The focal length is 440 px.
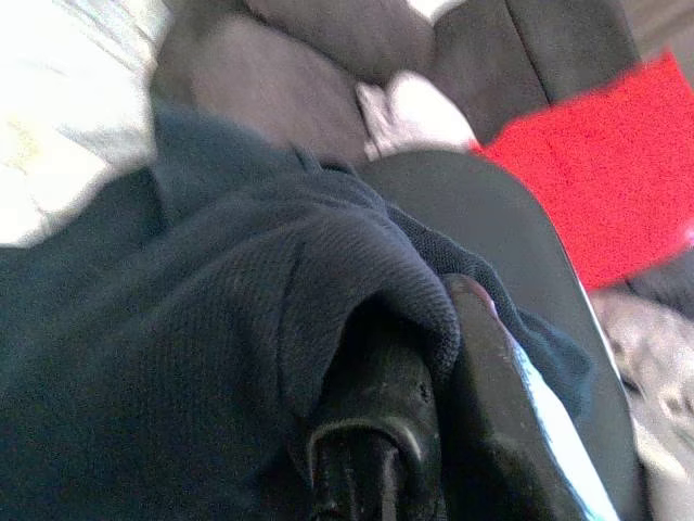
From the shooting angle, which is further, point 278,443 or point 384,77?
point 384,77

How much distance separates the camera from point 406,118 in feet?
2.682

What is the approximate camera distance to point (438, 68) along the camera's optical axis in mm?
1059

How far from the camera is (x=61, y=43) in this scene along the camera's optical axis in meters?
0.977

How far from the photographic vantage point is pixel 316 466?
0.055 m

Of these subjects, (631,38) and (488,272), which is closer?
(488,272)

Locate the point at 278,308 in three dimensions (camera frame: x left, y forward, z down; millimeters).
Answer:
(9, 58, 7)

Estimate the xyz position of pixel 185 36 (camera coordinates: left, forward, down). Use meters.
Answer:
(0.319, 0.867, -0.435)

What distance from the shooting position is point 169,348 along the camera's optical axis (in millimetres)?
61

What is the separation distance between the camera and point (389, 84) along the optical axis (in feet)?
2.908

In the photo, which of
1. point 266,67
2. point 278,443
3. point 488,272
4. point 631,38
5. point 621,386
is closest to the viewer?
point 278,443

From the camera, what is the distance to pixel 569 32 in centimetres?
99.6

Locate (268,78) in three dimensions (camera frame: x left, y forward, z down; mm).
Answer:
(136, 764, -309)

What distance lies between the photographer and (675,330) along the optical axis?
2.602 ft

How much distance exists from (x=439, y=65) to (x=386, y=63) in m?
0.150

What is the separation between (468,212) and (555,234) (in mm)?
90

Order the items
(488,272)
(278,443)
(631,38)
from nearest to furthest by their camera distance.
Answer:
(278,443) < (488,272) < (631,38)

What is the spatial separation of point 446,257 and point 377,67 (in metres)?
0.968

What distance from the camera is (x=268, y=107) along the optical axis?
2.452ft

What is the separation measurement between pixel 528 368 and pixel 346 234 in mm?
33

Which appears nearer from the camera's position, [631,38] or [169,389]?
[169,389]

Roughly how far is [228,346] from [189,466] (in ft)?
0.064

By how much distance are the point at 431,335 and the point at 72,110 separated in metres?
1.109
